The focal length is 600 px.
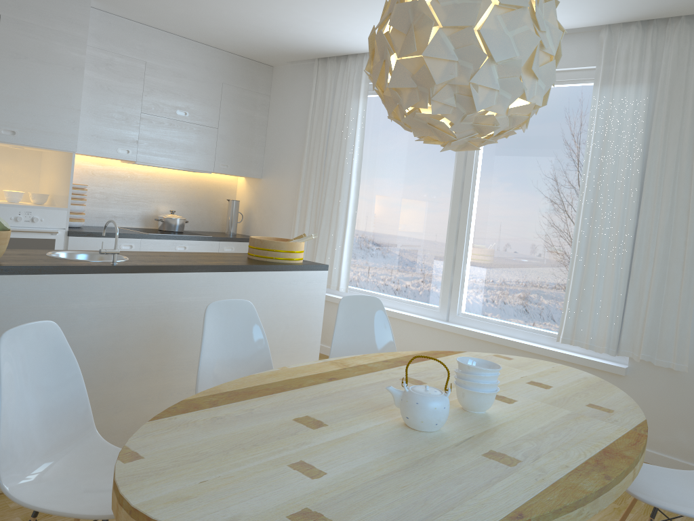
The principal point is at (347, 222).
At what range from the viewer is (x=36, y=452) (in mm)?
1791

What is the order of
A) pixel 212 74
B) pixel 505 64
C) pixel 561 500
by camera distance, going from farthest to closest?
pixel 212 74 → pixel 505 64 → pixel 561 500

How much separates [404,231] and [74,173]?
286 cm

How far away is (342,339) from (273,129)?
346cm

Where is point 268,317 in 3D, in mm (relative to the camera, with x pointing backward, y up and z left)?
(-3732, -588, 487)

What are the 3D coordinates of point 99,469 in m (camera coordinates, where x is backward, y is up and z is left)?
(-1.89, -0.78, 0.78)

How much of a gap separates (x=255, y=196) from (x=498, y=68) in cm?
469

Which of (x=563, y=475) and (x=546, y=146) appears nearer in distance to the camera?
(x=563, y=475)

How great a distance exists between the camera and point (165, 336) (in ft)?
10.5

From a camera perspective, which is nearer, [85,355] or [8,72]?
[85,355]

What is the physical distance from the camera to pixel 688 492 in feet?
7.23

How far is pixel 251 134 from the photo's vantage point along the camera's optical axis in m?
6.01

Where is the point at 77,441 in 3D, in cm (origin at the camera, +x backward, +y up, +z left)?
(-195, -71, 88)

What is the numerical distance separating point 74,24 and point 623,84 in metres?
3.86

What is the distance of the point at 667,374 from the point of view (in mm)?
3623

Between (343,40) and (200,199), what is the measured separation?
2.27 m

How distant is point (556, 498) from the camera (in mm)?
1415

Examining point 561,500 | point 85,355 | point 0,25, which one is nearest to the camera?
point 561,500

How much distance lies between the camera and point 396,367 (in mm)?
2451

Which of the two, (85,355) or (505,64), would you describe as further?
(85,355)

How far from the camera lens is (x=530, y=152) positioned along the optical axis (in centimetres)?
437

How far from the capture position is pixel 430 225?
490 cm

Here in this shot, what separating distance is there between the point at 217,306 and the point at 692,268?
273 cm
